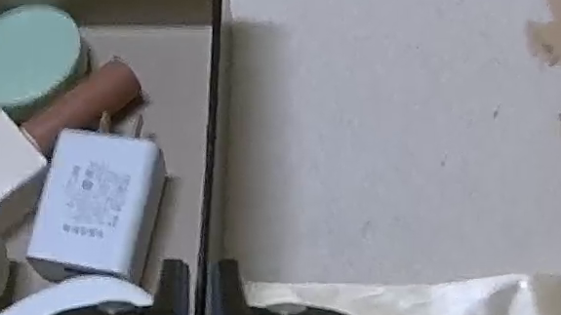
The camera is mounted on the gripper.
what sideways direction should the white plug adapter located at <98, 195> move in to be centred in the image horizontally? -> Right
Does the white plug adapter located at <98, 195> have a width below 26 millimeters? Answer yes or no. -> No
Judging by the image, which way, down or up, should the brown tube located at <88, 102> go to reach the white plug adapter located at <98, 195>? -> Down
